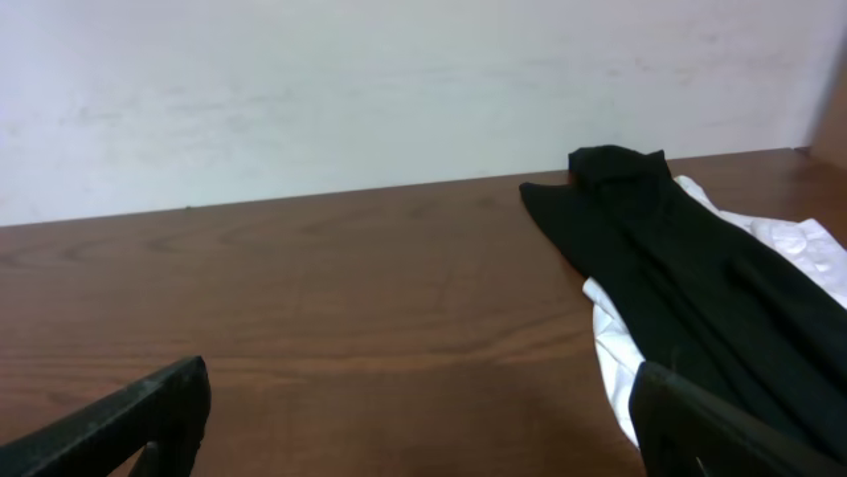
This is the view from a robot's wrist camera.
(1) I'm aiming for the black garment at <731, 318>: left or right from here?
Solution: Right!
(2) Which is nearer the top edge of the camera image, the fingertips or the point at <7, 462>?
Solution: The fingertips are closer to the top edge than the point at <7, 462>.
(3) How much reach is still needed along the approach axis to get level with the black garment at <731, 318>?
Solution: Around 17.6 centimeters forward.
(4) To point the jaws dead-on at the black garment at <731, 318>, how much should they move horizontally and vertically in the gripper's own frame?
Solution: It's 21.6 centimeters right and 10.4 centimeters down in the gripper's frame.
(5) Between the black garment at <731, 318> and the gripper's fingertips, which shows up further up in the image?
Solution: In the image, the black garment at <731, 318> appears further up.
